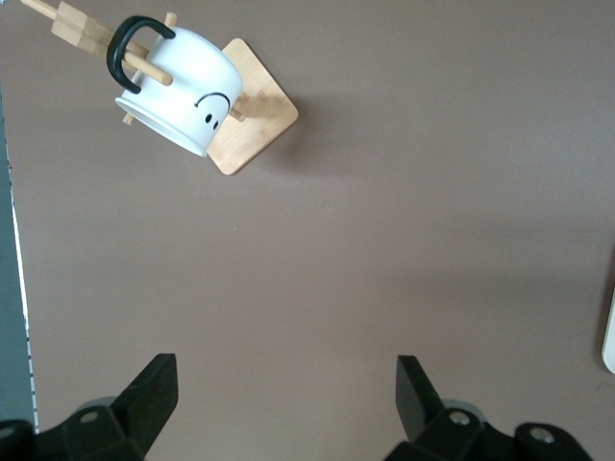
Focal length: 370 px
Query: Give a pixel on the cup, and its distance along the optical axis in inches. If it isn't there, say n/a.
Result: (184,86), 12.8 inches
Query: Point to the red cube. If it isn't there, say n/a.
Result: n/a
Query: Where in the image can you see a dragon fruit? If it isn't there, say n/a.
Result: n/a
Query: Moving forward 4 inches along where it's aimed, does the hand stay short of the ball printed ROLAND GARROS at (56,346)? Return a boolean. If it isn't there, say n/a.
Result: n/a
